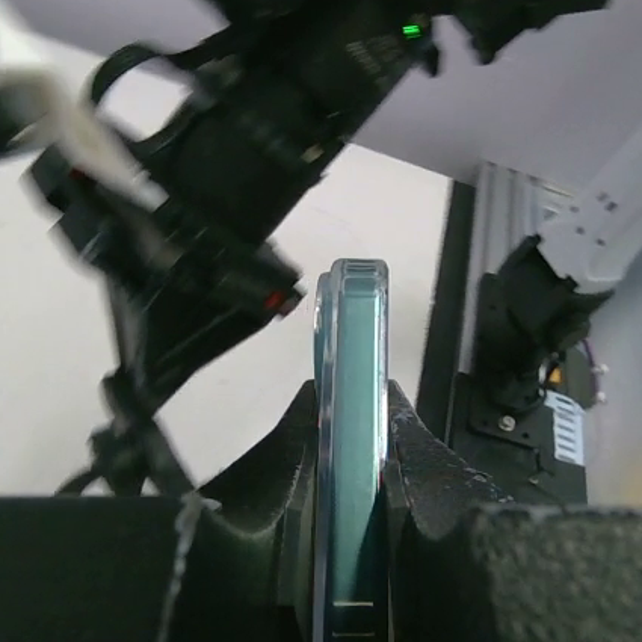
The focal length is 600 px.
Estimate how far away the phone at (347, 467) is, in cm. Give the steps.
Actual size ≈ 1.1 cm
Endpoints: (317, 467), (384, 467)
Size in the image = 384 - 317 = 67 px
Depth = focal length * actual size / size in the image = 600 * 1.1 / 67 = 9.9 cm
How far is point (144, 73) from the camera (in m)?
0.72
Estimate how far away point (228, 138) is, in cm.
20.7
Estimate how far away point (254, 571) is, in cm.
4.8
